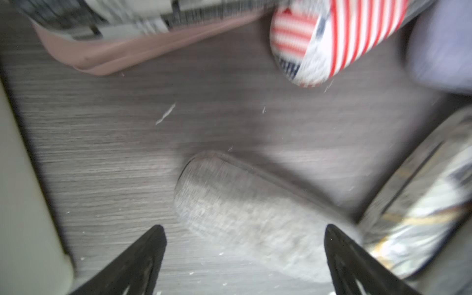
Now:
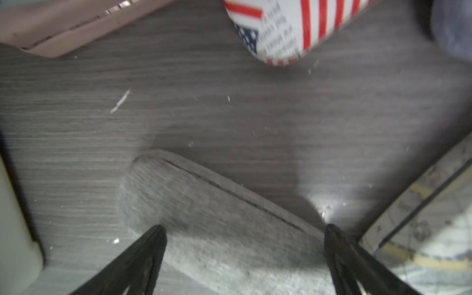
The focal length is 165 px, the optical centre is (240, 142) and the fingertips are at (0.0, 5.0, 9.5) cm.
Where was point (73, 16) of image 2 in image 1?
[142, 46]
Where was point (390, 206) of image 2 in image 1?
[383, 187]
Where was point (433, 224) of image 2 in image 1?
[412, 196]
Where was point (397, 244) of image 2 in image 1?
[391, 213]
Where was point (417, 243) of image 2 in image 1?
[403, 210]
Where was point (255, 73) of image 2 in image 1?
[285, 91]
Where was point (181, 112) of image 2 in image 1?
[222, 123]
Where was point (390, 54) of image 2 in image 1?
[379, 79]
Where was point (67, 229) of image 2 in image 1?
[103, 237]
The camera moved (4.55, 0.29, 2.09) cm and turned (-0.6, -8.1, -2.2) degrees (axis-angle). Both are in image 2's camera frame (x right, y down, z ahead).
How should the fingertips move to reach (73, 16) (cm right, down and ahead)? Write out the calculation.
In image 1: (142, 46)
Lens distortion: small
With the camera's turn undone = (142, 46) rotated by (0.6, 8.1, 2.2) degrees = (174, 47)
Shift in x = 174 - 73 = 101 px
Pixels from centre = 174 - 240 = -66 px
Depth = (focal length · move right - pixels from centre · move ahead) / shift = (165 · 4.55 - (-66) · 2.09) / 101 = (750.75 - (-137.94)) / 101 = 888.69 / 101 = 8.8 cm
Right of the camera ≈ -8.9 cm
Down from the camera ≈ -6.3 cm
From the fingertips = (right, down, depth) - fingertips = (-8.9, -6.3, 8.8) - (0.0, 5.0, 9.5) = (-8.9, -11.3, -0.7) cm
Is that point where the fingertips would close? no
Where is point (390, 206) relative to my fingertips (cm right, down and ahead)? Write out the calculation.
In image 1: (383, 187)
Lens distortion: small
With the camera's turn undone = (383, 187) rotated by (0.6, 8.1, 2.2) degrees = (427, 199)
Shift in x = 427 - 390 = 37 px
Pixels from centre = 427 - 240 = 187 px
Depth = (focal length · move right - pixels from centre · move ahead) / shift = (165 · 4.55 - 187 · 2.09) / 37 = (750.75 - 390.83) / 37 = 359.92 / 37 = 9.7 cm
Right of the camera ≈ 8.9 cm
Down from the camera ≈ 3.6 cm
From the fingertips = (right, down, depth) - fingertips = (8.9, 3.6, 9.7) - (0.0, 5.0, 9.5) = (8.9, -1.4, 0.2) cm
Is that point where the fingertips would close? no
